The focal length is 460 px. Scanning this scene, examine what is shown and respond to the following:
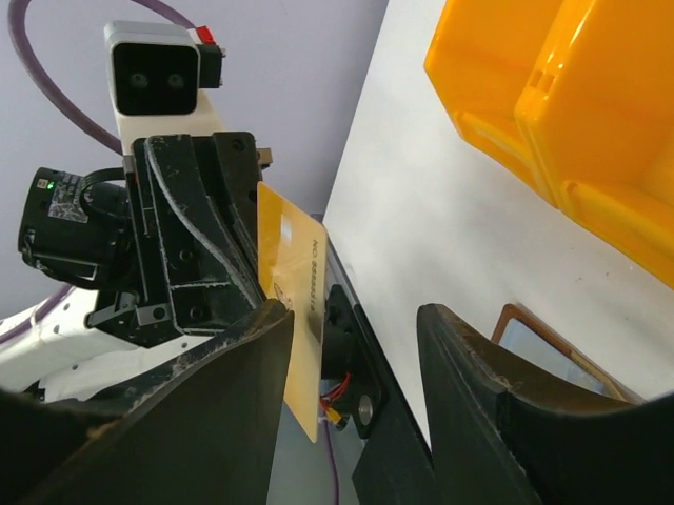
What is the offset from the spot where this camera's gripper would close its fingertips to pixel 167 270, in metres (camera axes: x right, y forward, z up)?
(-0.090, 0.082, 0.008)

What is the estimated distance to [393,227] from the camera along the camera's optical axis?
47.7cm

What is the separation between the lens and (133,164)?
0.788ft

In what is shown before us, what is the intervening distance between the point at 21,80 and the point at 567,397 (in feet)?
2.31

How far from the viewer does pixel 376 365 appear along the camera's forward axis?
1.533 ft

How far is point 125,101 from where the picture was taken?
241 mm

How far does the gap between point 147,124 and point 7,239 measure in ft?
1.82

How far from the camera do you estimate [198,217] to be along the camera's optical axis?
0.22 meters

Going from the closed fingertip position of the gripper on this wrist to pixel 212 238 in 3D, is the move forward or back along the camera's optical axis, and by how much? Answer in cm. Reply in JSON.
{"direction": "forward", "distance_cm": 5.9}

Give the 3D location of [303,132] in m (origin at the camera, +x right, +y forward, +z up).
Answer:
(-0.049, 0.686, 0.182)

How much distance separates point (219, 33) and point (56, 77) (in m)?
0.21

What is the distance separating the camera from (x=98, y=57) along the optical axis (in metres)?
0.58

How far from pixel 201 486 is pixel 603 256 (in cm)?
23.9

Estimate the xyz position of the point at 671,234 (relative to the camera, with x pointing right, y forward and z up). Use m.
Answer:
(0.128, 0.166, 0.007)

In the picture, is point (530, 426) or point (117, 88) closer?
point (530, 426)

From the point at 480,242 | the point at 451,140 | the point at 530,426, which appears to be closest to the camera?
the point at 530,426

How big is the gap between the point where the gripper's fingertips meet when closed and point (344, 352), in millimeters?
371

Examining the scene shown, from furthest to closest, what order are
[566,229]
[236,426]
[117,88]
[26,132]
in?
[26,132], [566,229], [117,88], [236,426]

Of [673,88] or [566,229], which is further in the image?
[566,229]

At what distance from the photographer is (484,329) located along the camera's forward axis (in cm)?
32.3

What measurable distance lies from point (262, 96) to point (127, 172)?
44.6 cm

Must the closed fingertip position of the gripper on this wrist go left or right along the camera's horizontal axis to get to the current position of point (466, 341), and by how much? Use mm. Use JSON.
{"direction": "right", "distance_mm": 23}

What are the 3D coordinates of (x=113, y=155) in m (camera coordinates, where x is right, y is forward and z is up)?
(-0.308, 0.640, 0.135)

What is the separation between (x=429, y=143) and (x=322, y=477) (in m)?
0.41

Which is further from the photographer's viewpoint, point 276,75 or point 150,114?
point 276,75

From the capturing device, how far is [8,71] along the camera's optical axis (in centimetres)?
56.7

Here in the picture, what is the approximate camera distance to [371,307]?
50.7 cm
